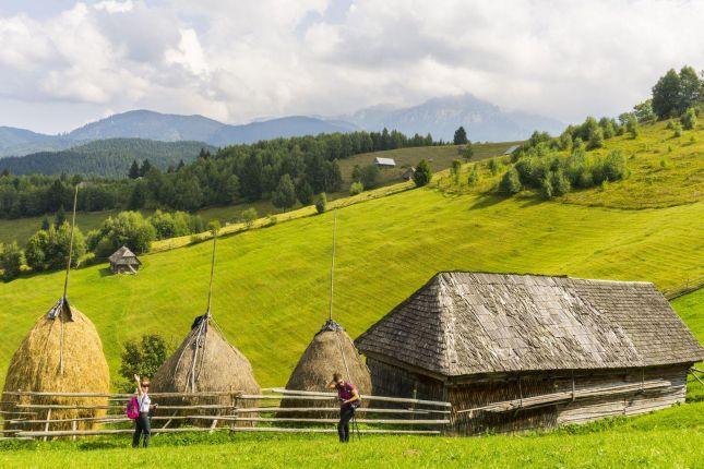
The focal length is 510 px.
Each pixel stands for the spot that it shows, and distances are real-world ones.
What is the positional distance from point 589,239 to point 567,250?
4359mm

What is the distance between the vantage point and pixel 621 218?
67.4 m

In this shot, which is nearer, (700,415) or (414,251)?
(700,415)

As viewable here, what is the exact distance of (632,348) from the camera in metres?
22.2

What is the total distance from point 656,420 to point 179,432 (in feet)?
56.2

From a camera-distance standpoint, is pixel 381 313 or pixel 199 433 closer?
pixel 199 433

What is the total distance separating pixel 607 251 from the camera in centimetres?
5569

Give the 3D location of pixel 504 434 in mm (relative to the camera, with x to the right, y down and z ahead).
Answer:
(5690, 7459, 18938)

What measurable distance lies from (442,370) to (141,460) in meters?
10.1

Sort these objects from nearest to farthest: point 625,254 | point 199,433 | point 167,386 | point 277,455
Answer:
point 277,455 < point 199,433 < point 167,386 < point 625,254

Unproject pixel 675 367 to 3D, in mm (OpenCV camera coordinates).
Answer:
(15119, 6206, 23797)

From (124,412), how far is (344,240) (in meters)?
58.5

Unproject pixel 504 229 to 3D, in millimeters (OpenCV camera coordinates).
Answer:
(21767, -700, 72438)

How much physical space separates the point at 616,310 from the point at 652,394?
4049mm

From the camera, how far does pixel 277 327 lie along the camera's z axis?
2159 inches

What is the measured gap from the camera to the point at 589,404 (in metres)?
21.7

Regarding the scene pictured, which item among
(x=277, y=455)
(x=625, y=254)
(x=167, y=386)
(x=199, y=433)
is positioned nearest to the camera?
(x=277, y=455)

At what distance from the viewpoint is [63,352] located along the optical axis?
19.9 metres

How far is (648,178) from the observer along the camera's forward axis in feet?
256

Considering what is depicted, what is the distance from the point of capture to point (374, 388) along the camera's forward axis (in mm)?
22797

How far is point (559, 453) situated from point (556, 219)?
2579 inches

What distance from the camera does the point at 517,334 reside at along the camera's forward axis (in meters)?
20.3

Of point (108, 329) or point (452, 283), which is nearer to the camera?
point (452, 283)
